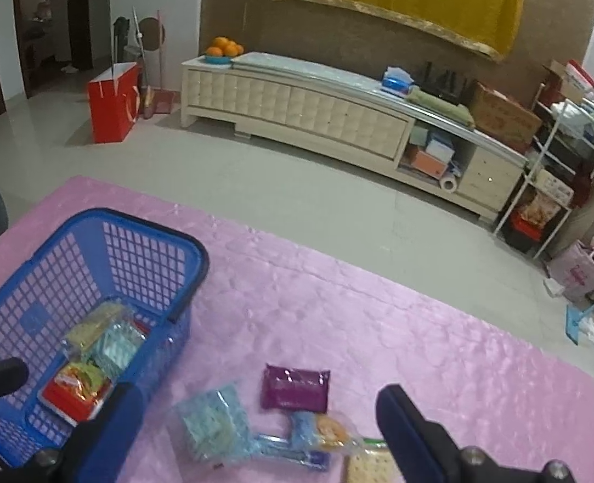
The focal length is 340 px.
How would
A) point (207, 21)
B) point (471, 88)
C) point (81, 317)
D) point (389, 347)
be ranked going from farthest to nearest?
1. point (207, 21)
2. point (471, 88)
3. point (389, 347)
4. point (81, 317)

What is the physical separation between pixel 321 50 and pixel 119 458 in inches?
74.57

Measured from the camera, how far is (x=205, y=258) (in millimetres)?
303

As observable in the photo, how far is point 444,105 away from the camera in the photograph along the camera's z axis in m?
1.32

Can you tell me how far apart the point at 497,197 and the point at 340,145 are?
0.82 meters

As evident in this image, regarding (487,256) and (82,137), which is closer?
(487,256)

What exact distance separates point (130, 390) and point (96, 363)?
285 mm

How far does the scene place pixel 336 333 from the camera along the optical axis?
0.42 metres

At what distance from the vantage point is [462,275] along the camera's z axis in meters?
1.25

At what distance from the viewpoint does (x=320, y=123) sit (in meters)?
1.53

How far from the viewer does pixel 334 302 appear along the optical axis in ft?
1.50

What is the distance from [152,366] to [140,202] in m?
0.36

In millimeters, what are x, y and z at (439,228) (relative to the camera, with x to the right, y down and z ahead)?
(649, -79, 1436)

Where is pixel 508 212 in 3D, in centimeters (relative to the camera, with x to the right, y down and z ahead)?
(104.4, -18.2, 141.9)

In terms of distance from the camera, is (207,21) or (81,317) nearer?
(81,317)

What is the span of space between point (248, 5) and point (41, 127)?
4.889ft

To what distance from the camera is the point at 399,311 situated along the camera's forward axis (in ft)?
1.53

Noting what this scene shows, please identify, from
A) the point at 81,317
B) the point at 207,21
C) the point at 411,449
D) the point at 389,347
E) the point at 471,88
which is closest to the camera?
the point at 411,449

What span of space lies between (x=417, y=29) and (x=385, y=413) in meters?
1.81

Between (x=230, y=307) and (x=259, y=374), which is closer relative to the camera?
(x=259, y=374)

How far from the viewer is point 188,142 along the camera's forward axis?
5.211ft

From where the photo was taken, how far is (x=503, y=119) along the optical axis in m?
1.27

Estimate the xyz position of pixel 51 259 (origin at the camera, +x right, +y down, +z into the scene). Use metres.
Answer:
(-0.260, 0.009, 0.289)
